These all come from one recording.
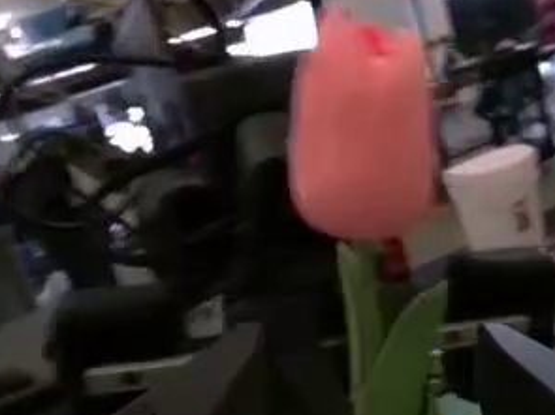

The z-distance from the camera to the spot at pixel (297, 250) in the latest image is 24 cm.
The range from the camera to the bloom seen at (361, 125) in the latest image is 11 cm.
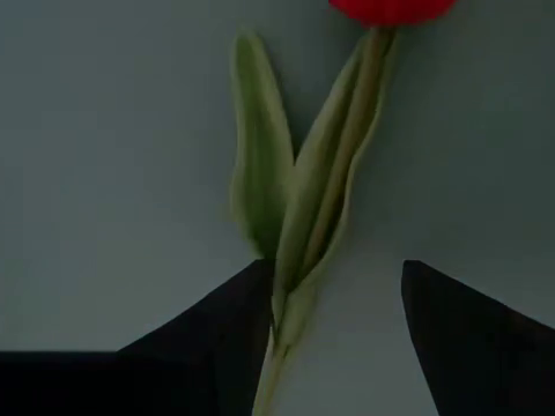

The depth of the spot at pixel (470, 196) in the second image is 9 cm.
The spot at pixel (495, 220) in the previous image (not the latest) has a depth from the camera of 298 cm.
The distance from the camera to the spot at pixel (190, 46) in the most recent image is 10 cm.
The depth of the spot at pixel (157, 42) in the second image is 10 cm.
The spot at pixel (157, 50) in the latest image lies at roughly 11 cm from the camera.
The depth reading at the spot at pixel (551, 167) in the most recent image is 9 cm.
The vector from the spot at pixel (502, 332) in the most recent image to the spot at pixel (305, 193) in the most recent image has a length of 5 cm.
